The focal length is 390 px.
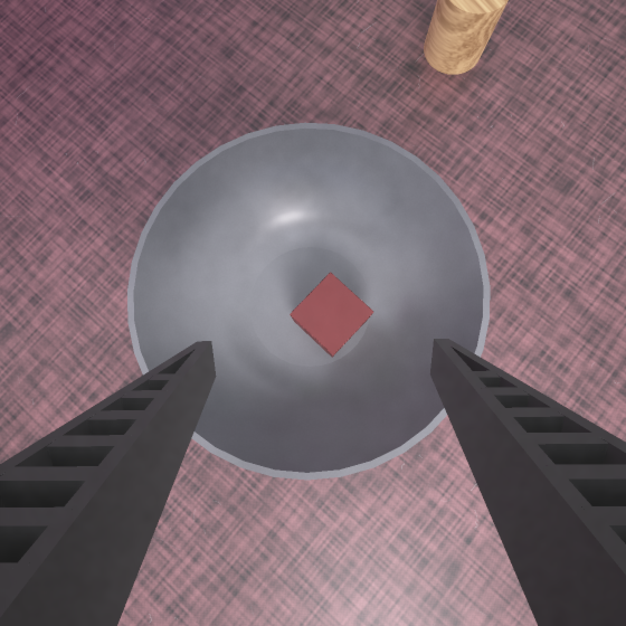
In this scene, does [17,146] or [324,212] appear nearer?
[324,212]

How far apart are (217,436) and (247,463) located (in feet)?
0.063

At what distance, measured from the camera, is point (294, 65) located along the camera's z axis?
0.826ft

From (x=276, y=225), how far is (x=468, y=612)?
23.1 centimetres

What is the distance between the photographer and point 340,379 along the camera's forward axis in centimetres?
21.6

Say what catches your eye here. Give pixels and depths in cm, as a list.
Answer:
- bowl (271, 256): 22.9 cm
- cube (331, 314): 19.3 cm
- cylinder (461, 32): 21.8 cm

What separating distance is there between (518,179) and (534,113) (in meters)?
0.045

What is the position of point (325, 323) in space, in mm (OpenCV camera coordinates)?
(6, 5, 192)

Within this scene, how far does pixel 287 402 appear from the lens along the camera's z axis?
0.681 feet

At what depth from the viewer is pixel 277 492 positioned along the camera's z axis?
21.3 cm

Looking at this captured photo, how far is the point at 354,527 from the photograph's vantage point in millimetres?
209

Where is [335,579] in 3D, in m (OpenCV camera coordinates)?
(0.012, 0.141, 0.206)

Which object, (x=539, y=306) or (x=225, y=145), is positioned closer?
(x=225, y=145)

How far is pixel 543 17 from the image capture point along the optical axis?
9.89 inches

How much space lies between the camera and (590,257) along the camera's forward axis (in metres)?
0.227

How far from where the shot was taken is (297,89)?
0.249m

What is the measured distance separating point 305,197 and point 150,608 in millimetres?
237
